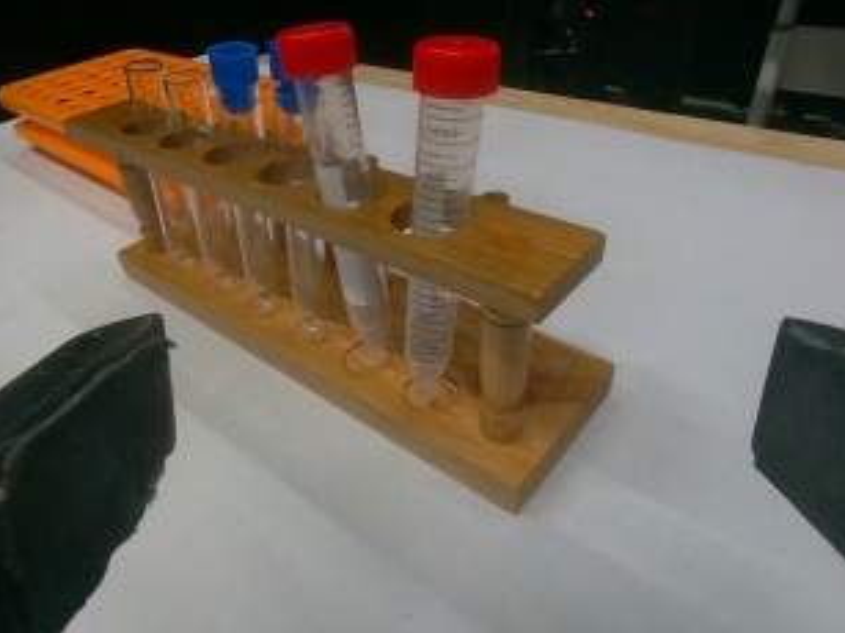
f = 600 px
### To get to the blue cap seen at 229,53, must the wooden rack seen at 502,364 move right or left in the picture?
left

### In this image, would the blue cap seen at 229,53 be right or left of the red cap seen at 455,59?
left

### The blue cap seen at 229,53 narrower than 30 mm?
yes

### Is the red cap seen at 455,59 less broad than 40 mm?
yes

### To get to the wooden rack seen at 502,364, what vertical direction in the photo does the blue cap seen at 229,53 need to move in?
down

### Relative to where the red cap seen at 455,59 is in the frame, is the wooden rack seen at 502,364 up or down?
down

